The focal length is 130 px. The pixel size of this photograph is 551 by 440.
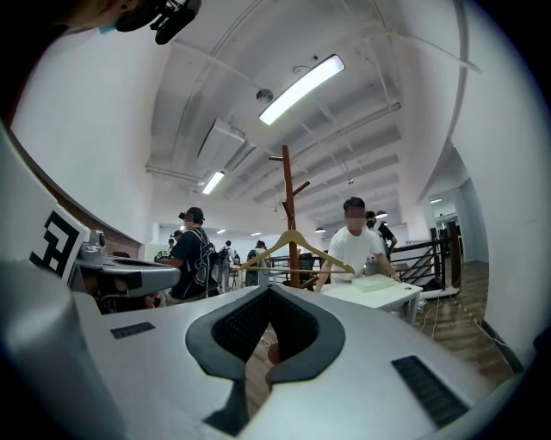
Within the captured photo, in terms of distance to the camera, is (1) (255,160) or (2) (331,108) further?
(1) (255,160)

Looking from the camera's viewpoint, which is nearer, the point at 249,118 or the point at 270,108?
the point at 270,108

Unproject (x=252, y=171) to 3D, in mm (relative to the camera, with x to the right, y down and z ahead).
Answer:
(-618, -1337, 3449)

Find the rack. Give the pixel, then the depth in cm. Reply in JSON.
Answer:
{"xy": [290, 201], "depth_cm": 54.6}

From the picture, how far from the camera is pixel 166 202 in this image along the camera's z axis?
316.6 cm

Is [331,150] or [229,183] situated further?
[229,183]

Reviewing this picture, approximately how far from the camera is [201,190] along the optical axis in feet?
10.128

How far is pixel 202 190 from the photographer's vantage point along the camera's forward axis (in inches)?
118.09

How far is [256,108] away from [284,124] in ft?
2.045

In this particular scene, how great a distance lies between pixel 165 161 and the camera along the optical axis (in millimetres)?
2333

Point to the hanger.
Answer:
(323, 254)

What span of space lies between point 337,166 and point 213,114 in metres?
3.261

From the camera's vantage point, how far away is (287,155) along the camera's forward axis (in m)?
0.627

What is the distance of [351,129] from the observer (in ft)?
6.728

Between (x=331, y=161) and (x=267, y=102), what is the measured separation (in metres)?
2.631

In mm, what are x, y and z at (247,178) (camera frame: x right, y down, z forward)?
(-824, -1239, 3752)

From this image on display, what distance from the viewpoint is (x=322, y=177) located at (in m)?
3.932

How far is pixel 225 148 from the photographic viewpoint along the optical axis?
5.843ft

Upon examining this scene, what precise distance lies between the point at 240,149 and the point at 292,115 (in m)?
1.090
